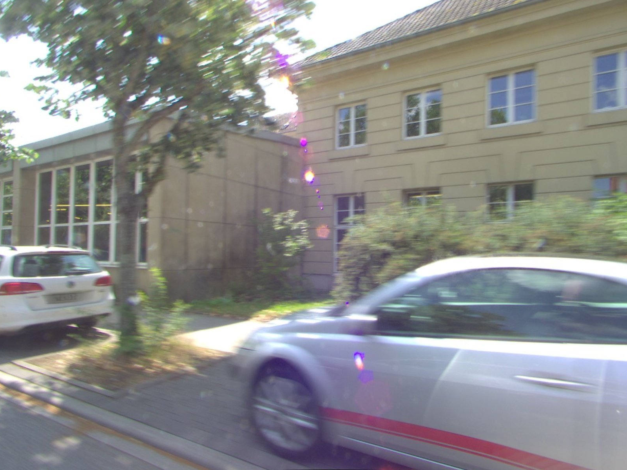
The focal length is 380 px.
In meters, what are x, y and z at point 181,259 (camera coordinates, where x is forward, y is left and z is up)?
(9.92, 3.35, -0.62)

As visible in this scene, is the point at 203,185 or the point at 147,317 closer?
the point at 147,317

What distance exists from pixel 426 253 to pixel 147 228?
6.76 metres

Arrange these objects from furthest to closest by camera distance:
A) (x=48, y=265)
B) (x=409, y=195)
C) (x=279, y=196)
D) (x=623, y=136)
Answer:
1. (x=409, y=195)
2. (x=279, y=196)
3. (x=623, y=136)
4. (x=48, y=265)

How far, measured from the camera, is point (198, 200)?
10366mm

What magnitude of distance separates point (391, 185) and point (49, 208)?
1239 cm

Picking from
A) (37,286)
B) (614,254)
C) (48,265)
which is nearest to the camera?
(614,254)

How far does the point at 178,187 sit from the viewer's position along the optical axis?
989cm

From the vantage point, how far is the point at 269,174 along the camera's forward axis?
1287cm

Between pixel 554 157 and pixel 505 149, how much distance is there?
1245mm

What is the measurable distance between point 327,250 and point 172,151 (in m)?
8.84

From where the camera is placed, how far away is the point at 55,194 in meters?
13.5

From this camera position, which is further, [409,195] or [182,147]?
[409,195]

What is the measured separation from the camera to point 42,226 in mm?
14100

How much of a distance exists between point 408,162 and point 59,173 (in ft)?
38.5

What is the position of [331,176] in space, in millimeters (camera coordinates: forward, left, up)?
(13906, -671, 2021)

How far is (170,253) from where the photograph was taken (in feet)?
31.6

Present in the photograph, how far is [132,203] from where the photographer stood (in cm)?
525

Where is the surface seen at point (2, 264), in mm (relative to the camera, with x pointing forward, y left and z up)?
(5769, 4521, -415)

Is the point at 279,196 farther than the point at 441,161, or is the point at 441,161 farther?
the point at 279,196

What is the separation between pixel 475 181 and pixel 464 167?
1.74ft

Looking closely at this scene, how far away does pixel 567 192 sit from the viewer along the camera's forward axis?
9.92 metres

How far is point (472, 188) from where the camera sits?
11257 millimetres
